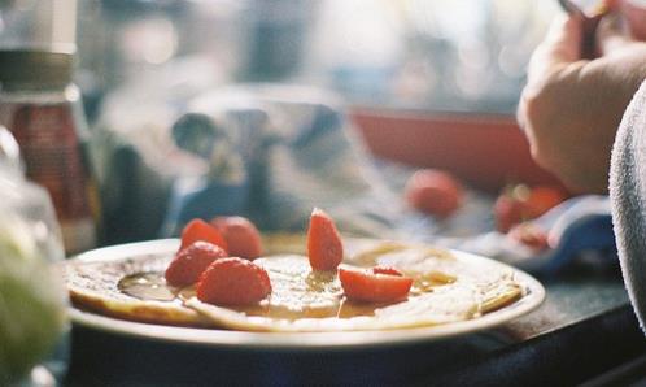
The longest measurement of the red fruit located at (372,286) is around 1.6 inches.
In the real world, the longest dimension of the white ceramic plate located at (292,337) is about 9.2 inches.
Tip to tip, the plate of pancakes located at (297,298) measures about 10.3 inches.
